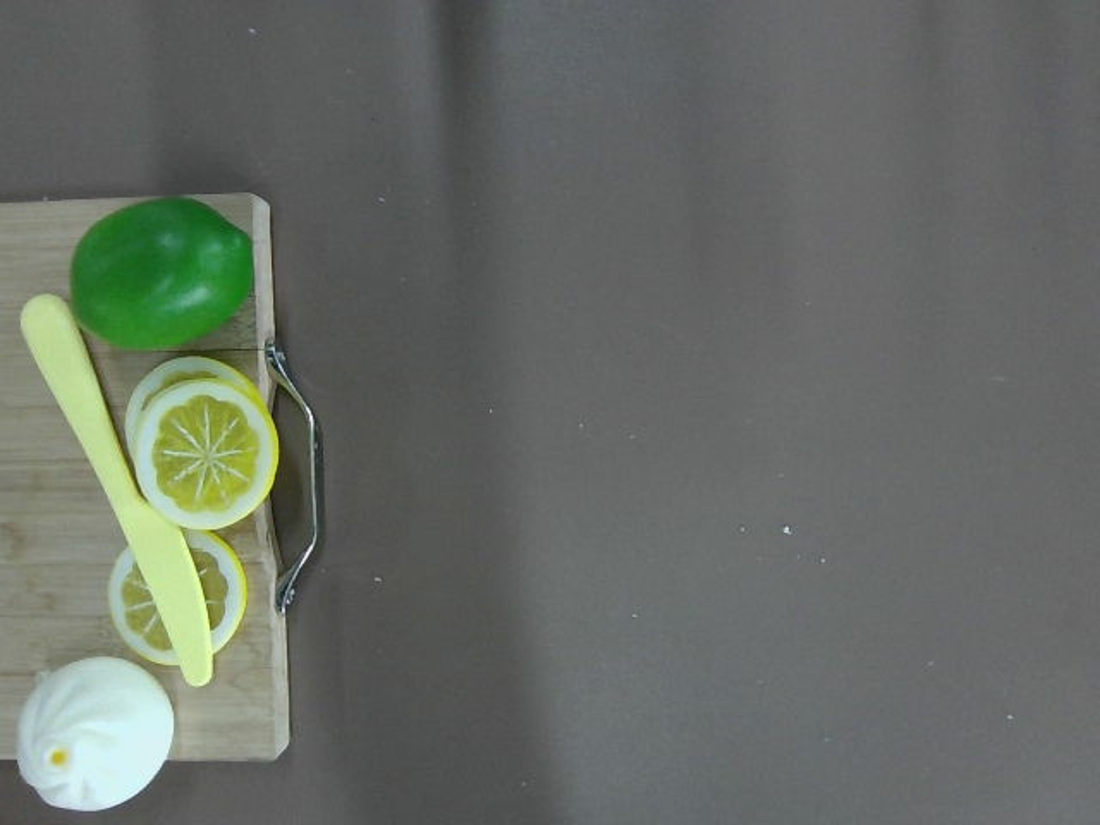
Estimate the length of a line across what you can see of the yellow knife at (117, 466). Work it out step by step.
Physical size ≈ 16.9 cm
Endpoints: (37, 296), (212, 667)
Apparent size = √((212 − 37)² + (667 − 296)²) = 410 px
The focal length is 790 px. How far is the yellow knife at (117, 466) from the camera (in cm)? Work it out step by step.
Depth = focal length × physical size ÷ apparent size = 790 × 16.9 ÷ 410 = 32.6 cm
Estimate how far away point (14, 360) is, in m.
0.335
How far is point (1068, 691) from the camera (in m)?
0.335
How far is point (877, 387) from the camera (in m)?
0.334
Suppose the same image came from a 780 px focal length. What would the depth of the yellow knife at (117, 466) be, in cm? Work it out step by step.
Depth = focal length × physical size ÷ apparent size = 780 × 16.9 ÷ 410 = 32.2 cm
